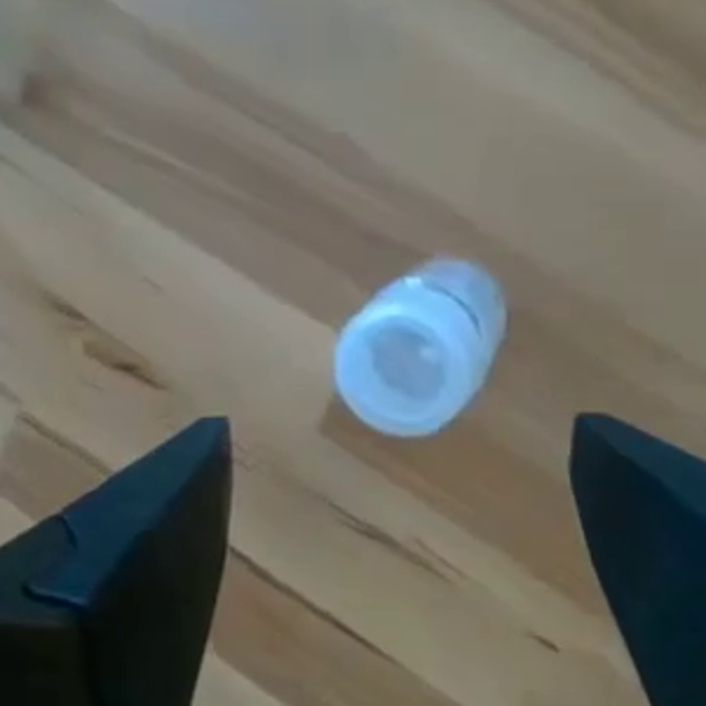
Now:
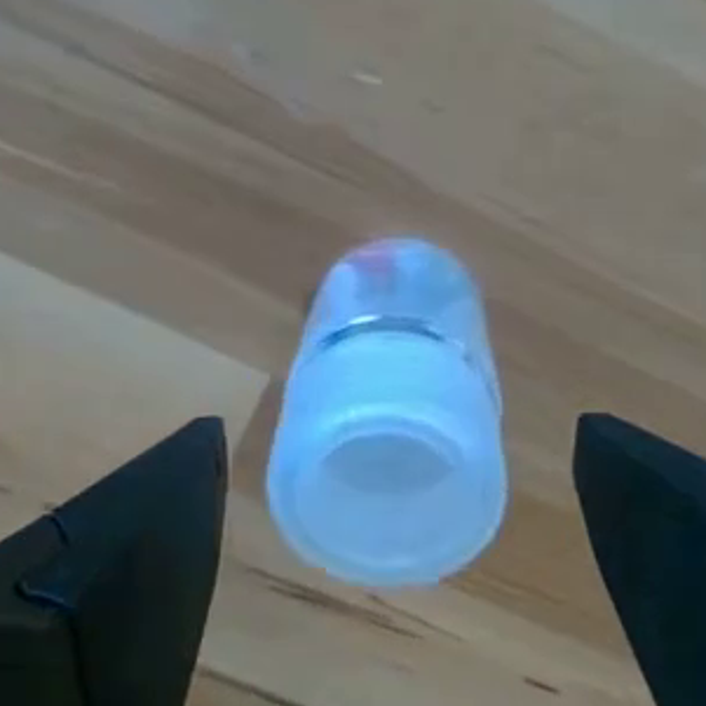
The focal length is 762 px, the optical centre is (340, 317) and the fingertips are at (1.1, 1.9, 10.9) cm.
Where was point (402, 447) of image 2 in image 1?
[410, 333]
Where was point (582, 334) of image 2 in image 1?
[577, 340]
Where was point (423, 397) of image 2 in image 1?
[431, 310]
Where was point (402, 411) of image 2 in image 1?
[415, 315]
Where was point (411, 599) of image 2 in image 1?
[440, 542]
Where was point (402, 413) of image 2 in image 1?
[414, 316]
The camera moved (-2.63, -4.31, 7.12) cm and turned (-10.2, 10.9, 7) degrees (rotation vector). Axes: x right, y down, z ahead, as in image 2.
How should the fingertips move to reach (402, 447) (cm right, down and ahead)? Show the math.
In image 1: (410, 333)
Lens distortion: small
Without the rotation = (410, 333) rotated by (10.2, -10.9, -7) degrees = (258, 196)
Parallax in y = 196 - 447 = -251 px
Pixels from centre = 196 - 317 = -121 px
Depth = (focal length × move down - pixels from centre × move ahead) / parallax = (762 × (-4.31) - (-121) × 7.12) / (-251) = (-3284.22 - (-861.52)) / (-251) = -2422.7 / (-251) = 9.7 cm
Right of the camera = (x - centre x) × depth / focal length = (402 - 340) × 9.7 / 762 = 0.8 cm
Down from the camera = (y - centre y) × depth / focal length = (447 - 317) × 9.7 / 762 = 1.7 cm
Offset = (right, down, depth) - fingertips = (0.8, 1.7, 9.7) - (1.1, 1.9, 10.9) = (-0.3, -0.2, -1.2) cm
Between the fingers? yes
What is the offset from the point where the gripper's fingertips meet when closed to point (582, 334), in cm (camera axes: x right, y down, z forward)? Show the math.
In image 1: (577, 340)
Lens distortion: small
Without the rotation = (577, 340) rotated by (10.2, -10.9, -7) degrees = (420, 185)
Parallax in x = 420 - 582 = -162 px
Pixels from centre = 420 - 340 = 80 px
Depth = (focal length × move right - pixels from centre × move ahead) / parallax = (762 × (-2.63) - 80 × 7.12) / (-162) = (-2004.06 - 569.6) / (-162) = -2573.66 / (-162) = 15.9 cm
Right of the camera = (x - centre x) × depth / focal length = (582 - 340) × 15.9 / 762 = 5.0 cm
Down from the camera = (y - centre y) × depth / focal length = (334 - 317) × 15.9 / 762 = 0.4 cm
Offset = (right, down, depth) - fingertips = (5.0, 0.4, 15.9) - (1.1, 1.9, 10.9) = (3.9, -1.5, 5.0) cm
Between the fingers? no
